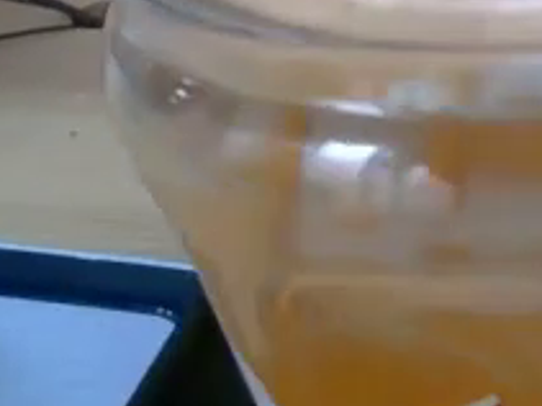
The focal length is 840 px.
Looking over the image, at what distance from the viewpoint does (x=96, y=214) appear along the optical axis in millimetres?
330

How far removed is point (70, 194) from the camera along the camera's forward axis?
0.345m

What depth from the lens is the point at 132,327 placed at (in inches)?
6.73

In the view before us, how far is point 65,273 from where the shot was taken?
186mm

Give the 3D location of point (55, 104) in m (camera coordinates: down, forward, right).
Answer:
(-0.044, 0.411, -0.096)

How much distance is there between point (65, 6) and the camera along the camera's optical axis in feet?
1.680

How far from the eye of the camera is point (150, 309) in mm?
175

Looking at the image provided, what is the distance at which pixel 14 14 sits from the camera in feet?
1.681

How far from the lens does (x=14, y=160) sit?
14.64 inches

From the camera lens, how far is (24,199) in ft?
1.133
